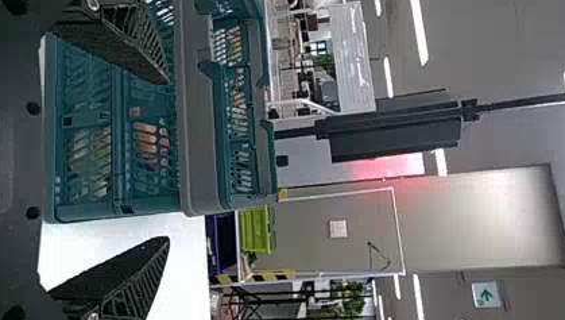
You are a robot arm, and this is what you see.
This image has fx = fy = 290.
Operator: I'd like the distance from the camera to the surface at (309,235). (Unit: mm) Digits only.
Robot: 2290
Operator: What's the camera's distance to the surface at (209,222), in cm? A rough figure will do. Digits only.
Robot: 188
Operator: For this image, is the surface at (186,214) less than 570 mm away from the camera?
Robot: Yes.
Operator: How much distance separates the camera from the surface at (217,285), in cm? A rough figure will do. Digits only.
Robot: 221
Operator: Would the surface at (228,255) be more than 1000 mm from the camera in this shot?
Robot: Yes.
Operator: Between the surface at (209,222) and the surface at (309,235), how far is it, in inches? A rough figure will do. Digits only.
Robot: 32
